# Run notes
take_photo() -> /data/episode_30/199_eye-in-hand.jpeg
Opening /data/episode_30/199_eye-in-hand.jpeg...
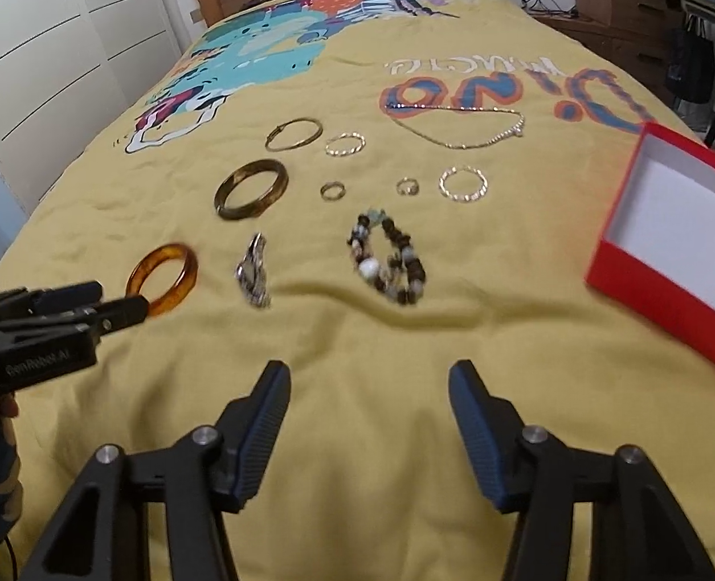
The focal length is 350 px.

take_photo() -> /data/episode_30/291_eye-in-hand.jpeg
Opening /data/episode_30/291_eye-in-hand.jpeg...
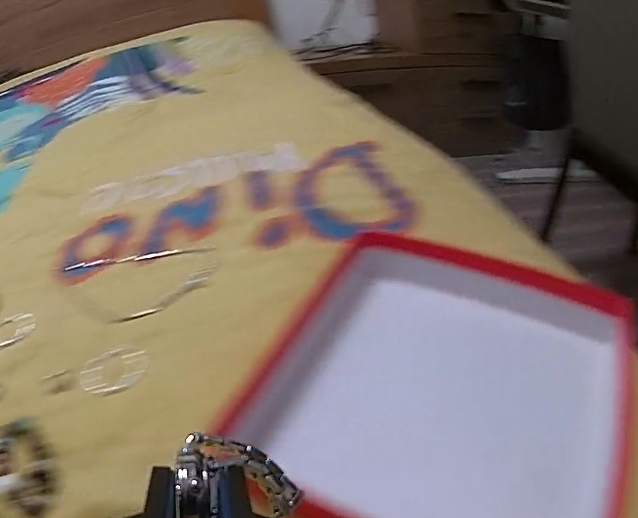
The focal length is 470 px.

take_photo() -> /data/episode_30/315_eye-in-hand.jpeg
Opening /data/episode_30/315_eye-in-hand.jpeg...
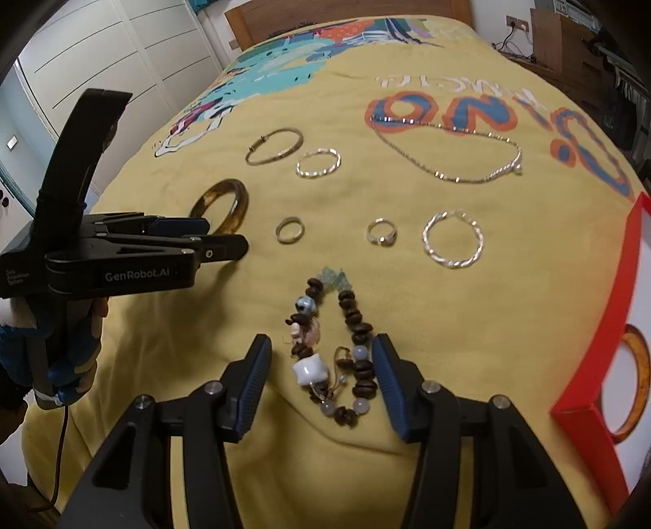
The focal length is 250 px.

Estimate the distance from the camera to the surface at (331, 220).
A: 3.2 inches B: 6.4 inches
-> B
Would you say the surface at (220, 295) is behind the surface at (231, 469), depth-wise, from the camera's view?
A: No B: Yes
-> B
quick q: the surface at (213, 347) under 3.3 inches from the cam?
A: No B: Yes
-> A
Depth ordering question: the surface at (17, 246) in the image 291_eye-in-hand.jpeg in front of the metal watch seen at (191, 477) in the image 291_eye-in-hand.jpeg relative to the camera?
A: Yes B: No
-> B
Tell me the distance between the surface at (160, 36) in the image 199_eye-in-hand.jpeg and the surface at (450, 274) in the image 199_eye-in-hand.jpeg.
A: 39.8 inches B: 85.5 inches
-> B
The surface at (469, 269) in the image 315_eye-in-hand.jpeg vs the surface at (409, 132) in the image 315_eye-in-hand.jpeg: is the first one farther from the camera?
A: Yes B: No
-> B
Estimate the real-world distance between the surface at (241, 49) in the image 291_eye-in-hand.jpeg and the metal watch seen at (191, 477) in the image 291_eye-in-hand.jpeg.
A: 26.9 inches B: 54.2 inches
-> B
